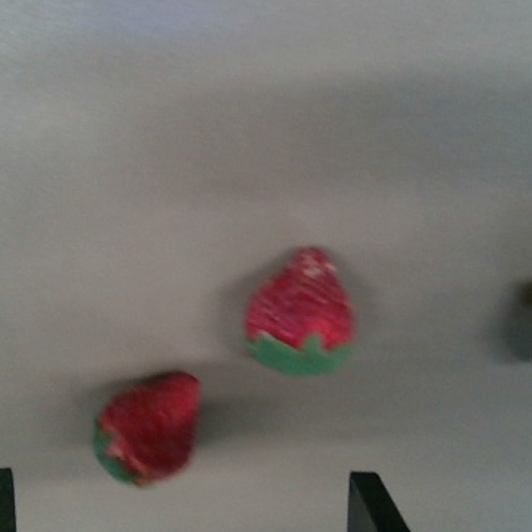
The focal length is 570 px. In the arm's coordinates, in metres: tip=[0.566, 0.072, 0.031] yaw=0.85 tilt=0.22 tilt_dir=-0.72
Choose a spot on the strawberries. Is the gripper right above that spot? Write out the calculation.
Strawberries: at (300, 312)
Spot straight below the gripper: (189, 451)
Error right in the image ≈ 0.033 m
Error up in the image ≈ 0.049 m
Image right, in the arm's axes = (cos(yaw), sin(yaw)) = (cos(0.85), sin(0.85)) = (0.660, 0.751)
Image up, in the arm's axes = (-sin(yaw), cos(yaw)) = (-0.751, 0.660)
Move = error right × image right + error up × image up = 0.033 × (0.660, 0.751) + 0.049 × (-0.751, 0.660) = (-0.015, 0.057) m
Goal = tip + move = (0.566, 0.072) + (-0.015, 0.057) = (0.551, 0.129) m
Distance to move = √((-0.015)² + 0.057²) = 0.059 m
Lined up (within 0.02 m)? 0.059 ≥ 0.02, so no
